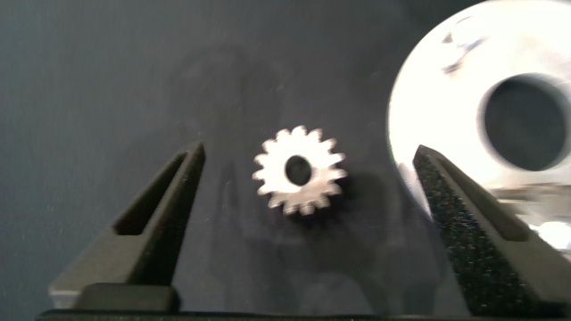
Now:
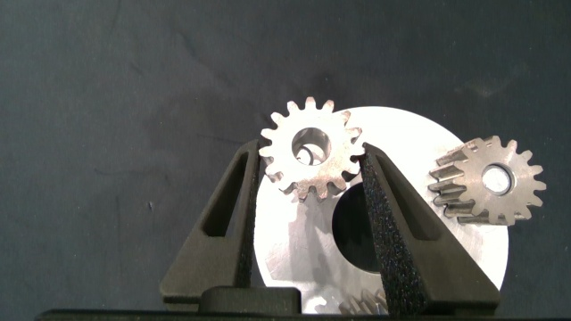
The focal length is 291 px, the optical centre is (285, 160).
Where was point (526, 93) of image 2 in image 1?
out of view
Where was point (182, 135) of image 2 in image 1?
[312, 21]
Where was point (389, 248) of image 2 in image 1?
on the gripper
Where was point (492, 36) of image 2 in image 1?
out of view
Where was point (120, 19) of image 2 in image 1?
out of view
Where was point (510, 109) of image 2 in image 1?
out of view
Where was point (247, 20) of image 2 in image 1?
out of view
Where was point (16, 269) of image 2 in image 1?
[142, 142]
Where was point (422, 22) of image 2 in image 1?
out of view
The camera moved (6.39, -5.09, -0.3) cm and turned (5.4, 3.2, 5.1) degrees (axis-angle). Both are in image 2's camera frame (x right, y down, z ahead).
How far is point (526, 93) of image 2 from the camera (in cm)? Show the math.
Match in image 1: out of view, so can't triangulate
Depth by eye ≈ 17.8 cm
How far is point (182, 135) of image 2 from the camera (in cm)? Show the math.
Match in image 1: (312, 21)
Lens distortion: small
With the camera's turn undone = (312, 21) rotated by (-5.4, -3.2, -5.1) degrees = (284, 53)
Parallax in x = 284 - 182 = 102 px
Pixels from centre = 284 - 285 = -1 px
Depth = (focal length * move right - pixels from centre * move ahead) / parallax = (291 * 6.39 - (-1) * (-0.3)) / 102 = (1859.49 - 0.3) / 102 = 1859.19 / 102 = 18.2 cm
